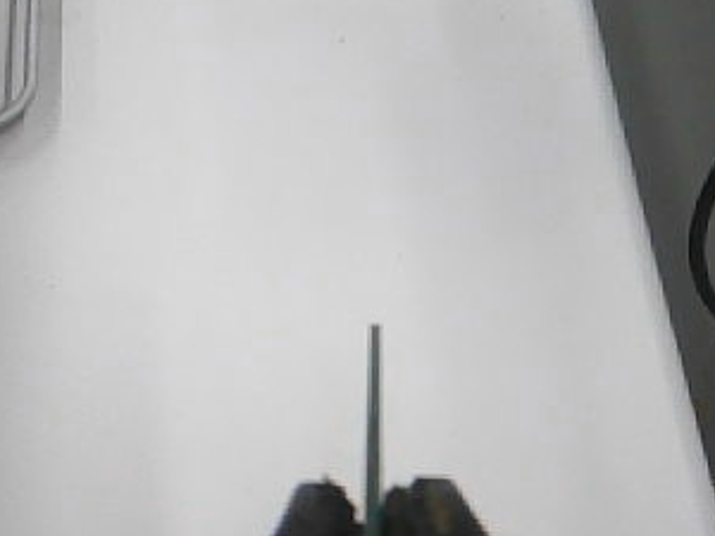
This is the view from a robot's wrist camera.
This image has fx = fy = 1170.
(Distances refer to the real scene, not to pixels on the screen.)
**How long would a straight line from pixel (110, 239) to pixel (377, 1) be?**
~0.121 meters

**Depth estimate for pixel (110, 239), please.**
~0.339 meters

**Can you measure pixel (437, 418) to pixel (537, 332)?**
~0.040 meters

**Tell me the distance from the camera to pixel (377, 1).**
~0.387 meters

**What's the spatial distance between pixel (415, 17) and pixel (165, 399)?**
~0.153 meters

